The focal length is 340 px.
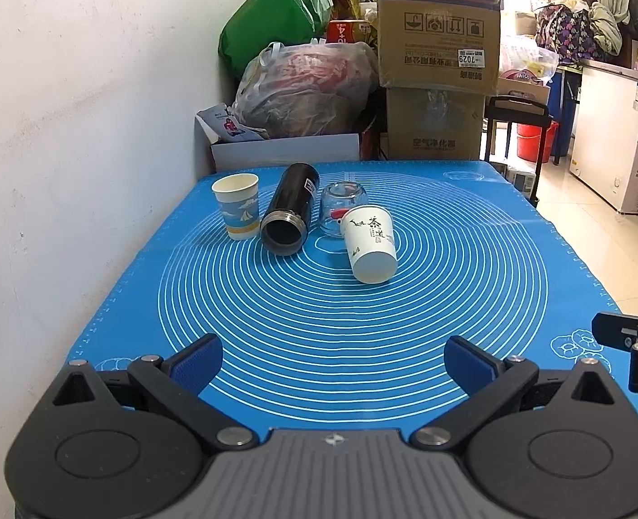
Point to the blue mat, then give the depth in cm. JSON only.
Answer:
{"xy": [334, 324], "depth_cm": 35.2}

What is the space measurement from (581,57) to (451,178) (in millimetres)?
2077

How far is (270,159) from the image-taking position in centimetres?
78.6

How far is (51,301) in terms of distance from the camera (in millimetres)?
331

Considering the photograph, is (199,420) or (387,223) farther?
(387,223)

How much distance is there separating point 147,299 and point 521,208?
0.626 metres

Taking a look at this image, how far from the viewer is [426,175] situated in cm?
67.6

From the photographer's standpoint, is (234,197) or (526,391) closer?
(526,391)

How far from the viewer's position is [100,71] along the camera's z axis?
0.388 metres

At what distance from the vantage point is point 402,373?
0.289 m

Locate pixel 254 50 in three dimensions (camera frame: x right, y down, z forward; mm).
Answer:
(-188, -583, 801)

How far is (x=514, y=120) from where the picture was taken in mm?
734

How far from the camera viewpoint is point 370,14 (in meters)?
0.975

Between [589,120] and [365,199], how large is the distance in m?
2.185

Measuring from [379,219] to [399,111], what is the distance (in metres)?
0.484

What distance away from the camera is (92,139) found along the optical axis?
0.401 meters

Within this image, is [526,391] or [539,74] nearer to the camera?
[526,391]

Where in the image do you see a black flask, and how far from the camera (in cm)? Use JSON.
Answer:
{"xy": [291, 207], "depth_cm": 45.2}

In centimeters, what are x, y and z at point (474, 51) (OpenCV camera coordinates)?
(32.3, -44.0, 55.7)

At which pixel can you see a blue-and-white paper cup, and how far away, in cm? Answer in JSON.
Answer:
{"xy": [236, 206], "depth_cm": 47.7}

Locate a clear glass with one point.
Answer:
(342, 201)
